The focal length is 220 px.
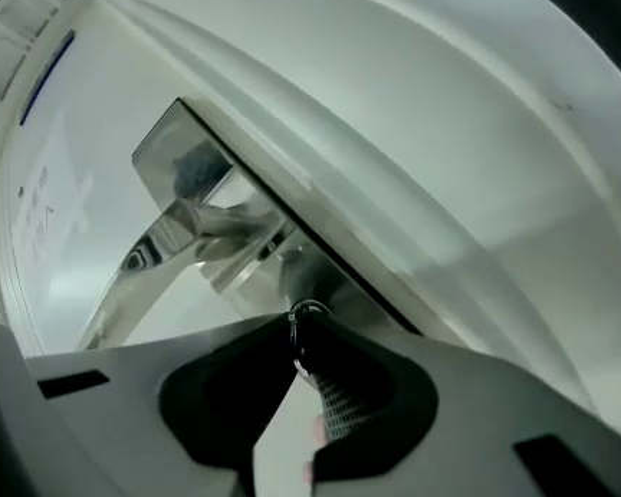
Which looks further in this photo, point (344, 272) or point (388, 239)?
point (344, 272)

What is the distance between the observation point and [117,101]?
0.15 meters

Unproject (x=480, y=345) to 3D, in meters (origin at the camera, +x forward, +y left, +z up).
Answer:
(0.096, -0.089, -0.055)

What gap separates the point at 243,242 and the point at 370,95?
0.347 feet

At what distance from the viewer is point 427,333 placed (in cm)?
12.3

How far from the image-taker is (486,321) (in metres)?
0.09

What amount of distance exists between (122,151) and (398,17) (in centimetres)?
24.7

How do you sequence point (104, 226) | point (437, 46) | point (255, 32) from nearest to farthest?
point (437, 46)
point (255, 32)
point (104, 226)

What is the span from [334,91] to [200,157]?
10.3 cm

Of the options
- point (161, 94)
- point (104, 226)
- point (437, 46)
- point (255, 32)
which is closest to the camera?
point (437, 46)

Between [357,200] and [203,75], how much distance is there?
131 mm

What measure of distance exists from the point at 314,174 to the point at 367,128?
33 millimetres

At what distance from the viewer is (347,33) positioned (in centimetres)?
7.4

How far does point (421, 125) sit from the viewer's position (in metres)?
0.08

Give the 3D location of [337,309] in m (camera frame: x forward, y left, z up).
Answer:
(0.124, -0.015, -0.035)

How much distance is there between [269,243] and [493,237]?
4.54 inches

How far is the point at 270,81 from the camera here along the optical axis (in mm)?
94

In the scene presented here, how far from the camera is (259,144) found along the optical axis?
0.13 meters

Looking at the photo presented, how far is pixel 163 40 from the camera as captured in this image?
10.9 centimetres

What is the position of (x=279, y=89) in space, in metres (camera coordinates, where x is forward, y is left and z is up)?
(0.094, 0.016, 0.084)

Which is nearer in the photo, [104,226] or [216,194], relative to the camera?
[216,194]

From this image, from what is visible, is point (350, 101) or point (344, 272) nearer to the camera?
point (350, 101)

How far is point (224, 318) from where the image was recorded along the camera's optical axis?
5.69 inches
